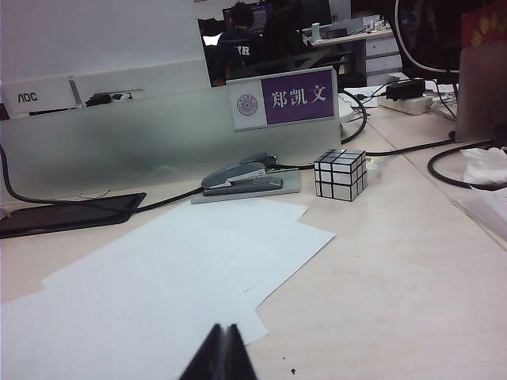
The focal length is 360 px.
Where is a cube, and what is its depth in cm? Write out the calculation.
Position in the image: (341, 168)
Opposite edges: (314, 174), (366, 174)
Size in pixels = 366 - 314 = 52 px
True size ≈ 7.6 cm
Depth = focal length · true size / size in pixels = 360 · 7.6 / 52 = 52.6 cm
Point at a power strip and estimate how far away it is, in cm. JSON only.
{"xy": [416, 106], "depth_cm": 86.2}
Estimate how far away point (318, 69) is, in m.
0.611
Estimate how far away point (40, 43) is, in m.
0.797
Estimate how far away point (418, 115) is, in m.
0.854
